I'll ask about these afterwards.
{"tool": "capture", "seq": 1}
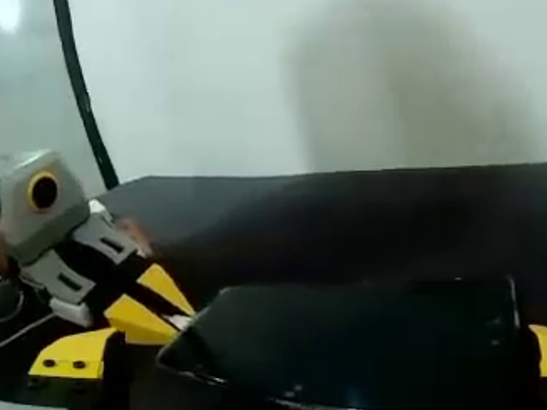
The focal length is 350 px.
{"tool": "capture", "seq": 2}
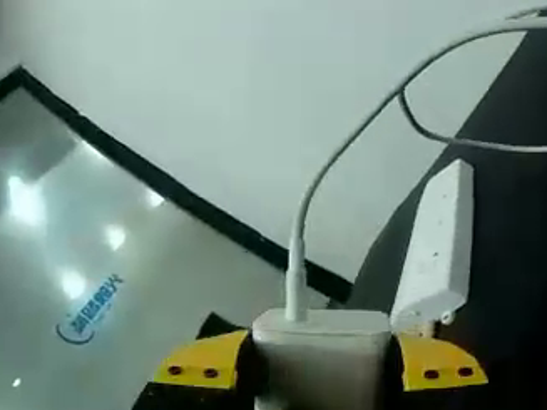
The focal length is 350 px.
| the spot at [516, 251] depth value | 21.2 centimeters |
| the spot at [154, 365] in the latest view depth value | 79.0 centimeters |
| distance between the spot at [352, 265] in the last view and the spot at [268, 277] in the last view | 24.6 centimeters |
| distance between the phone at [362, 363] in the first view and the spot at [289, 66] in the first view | 34.1 centimeters |
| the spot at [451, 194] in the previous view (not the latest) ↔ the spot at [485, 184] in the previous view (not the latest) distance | 2.8 centimeters |
